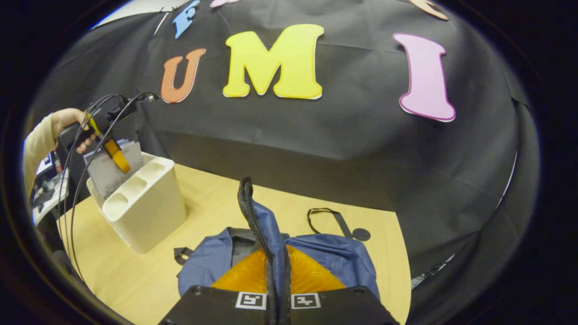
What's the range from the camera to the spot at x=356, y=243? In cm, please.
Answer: The spot at x=356, y=243 sits about 32.7 cm away.
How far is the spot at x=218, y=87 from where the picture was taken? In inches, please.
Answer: The camera is 23.2 in from the spot at x=218, y=87.
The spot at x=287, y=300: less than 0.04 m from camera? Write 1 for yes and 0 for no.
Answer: 0
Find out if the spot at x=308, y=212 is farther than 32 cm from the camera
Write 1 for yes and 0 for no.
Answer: 1
